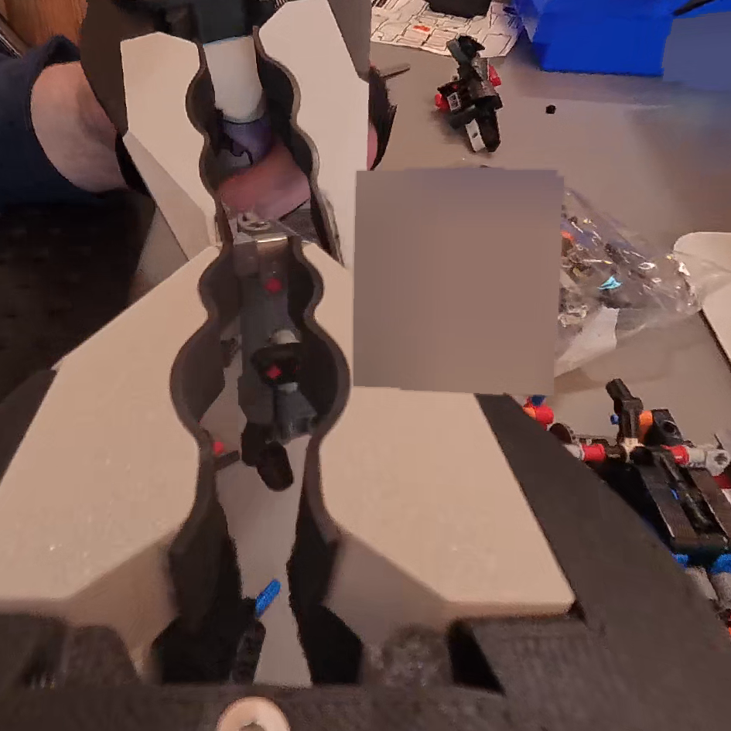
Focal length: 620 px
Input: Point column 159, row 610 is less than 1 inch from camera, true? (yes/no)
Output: No
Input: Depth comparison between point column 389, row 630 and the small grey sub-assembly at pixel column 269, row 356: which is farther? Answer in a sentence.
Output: Seen from the camera, of point column 389, row 630 and the small grey sub-assembly at pixel column 269, row 356 the further one is the small grey sub-assembly at pixel column 269, row 356.
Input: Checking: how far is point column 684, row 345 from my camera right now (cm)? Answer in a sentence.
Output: In camera coordinates, point column 684, row 345 has a depth of 37.6 centimetres.
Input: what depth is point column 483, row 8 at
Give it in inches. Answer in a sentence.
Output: In this image, the depth of point column 483, row 8 is roughly 24.6 inches.
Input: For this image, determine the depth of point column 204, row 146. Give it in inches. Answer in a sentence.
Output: From the viewpoint of this photo, point column 204, row 146 is 6.5 inches away.
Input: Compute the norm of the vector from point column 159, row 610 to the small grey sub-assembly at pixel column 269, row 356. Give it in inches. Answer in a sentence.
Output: The estimated distance from the small grey sub-assembly at pixel column 269, row 356 to point column 159, row 610 is 3.0 inches.
